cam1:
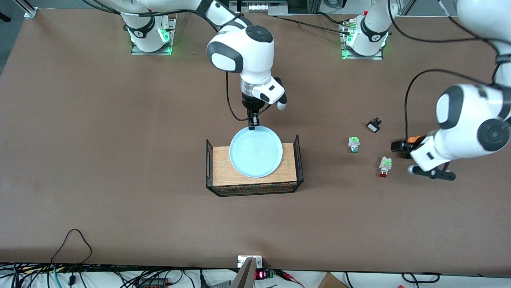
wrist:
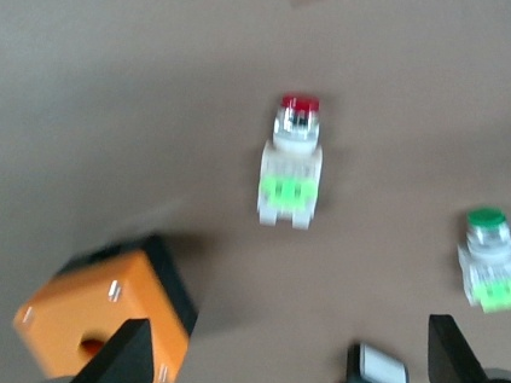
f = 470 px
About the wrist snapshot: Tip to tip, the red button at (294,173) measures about 0.080 m.
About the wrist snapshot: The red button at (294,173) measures 0.036 m across.
